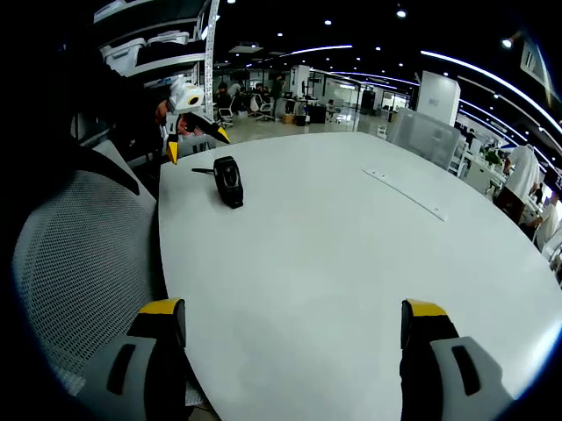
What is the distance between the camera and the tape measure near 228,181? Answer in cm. 34.8
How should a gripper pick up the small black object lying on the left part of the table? Grip its body gently from both sides
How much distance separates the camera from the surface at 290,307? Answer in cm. 21.4
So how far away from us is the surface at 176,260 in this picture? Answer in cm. 25.6
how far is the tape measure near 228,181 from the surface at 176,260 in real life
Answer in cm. 17.8
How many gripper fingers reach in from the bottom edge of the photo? Two
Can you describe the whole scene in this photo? A large white table fills most of the view, with a small black object on its left part and a thin pale strip lying flat further back. Two gripper fingers with yellow parts show at the bottom, and another gripper with yellow tips is at the upper left. Behind the table is a large indoor workspace with a dark ceiling, bright lights, shelves and people.
